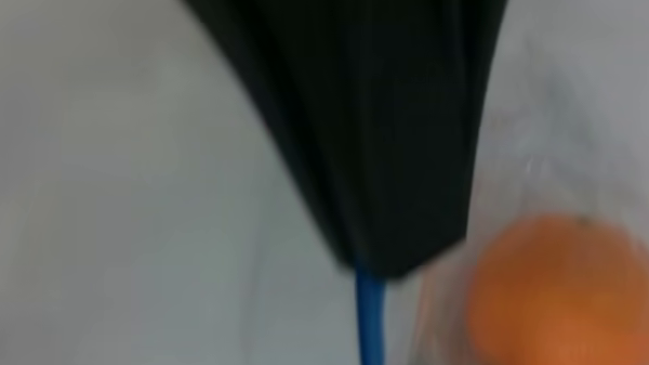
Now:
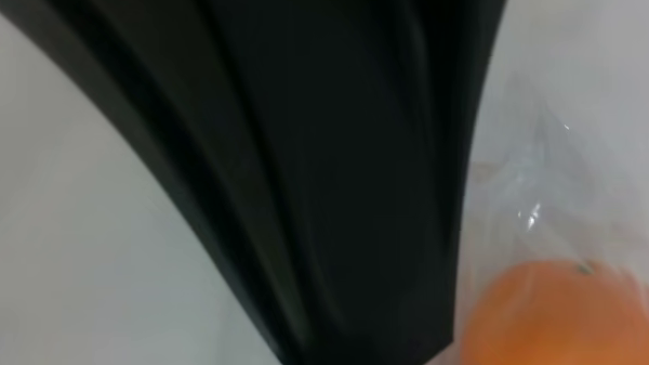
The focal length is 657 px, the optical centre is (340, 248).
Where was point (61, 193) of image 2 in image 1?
[112, 127]
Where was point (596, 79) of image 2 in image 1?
[602, 41]
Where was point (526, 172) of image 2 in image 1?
[533, 126]
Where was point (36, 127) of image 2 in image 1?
[90, 66]
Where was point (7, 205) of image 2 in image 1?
[64, 135]
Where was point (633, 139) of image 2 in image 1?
[634, 98]
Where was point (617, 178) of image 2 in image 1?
[617, 134]
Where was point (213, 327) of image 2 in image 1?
[244, 255]
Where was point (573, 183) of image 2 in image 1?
[577, 138]
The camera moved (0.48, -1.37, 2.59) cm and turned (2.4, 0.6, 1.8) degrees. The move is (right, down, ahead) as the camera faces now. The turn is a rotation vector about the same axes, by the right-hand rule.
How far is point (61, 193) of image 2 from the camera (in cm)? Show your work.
Match in image 1: (112, 127)
Lens distortion: small
Without the rotation = (112, 127) rotated by (-2.4, -0.6, -1.8) degrees = (103, 162)
Parallax in x = 103 - 61 = 42 px
Pixels from centre = 103 - 340 = -237 px
Depth = (focal length * move right - pixels from centre * move ahead) / parallax = (657 * 0.48 - (-237) * 2.59) / 42 = (315.36 - (-613.83)) / 42 = 929.19 / 42 = 22.1 cm
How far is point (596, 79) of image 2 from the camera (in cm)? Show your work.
Match in image 1: (602, 41)
Lens distortion: small
Without the rotation = (602, 41) rotated by (-2.4, -0.6, -1.8) degrees = (585, 64)
Parallax in y = 64 - 79 = -15 px
Pixels from centre = 64 - 248 = -184 px
Depth = (focal length * move down - pixels from centre * move ahead) / parallax = (657 * (-1.37) - (-184) * 2.59) / (-15) = (-900.09 - (-476.56)) / (-15) = -423.53 / (-15) = 28.2 cm
